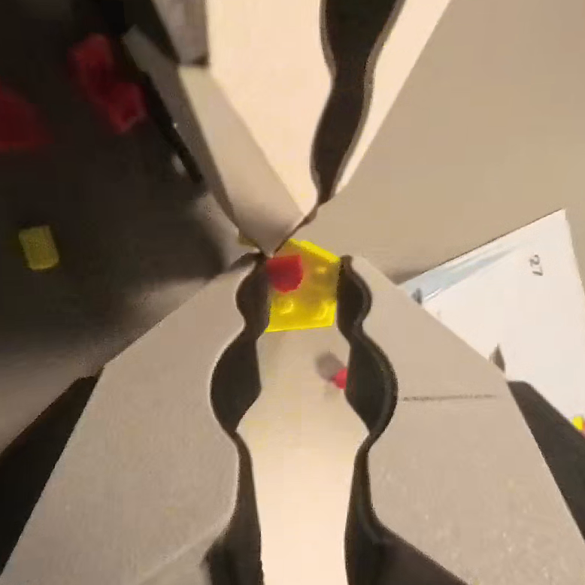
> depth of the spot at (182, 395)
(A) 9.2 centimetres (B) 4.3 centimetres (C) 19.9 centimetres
A
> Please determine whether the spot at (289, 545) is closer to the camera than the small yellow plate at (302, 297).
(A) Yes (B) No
B
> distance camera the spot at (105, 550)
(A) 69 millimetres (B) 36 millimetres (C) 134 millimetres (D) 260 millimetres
A
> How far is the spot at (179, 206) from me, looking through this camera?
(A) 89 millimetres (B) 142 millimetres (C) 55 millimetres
B
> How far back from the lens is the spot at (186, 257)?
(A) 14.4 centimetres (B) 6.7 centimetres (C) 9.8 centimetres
A
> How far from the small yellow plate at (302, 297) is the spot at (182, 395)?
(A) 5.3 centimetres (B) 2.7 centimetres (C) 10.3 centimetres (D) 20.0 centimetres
A
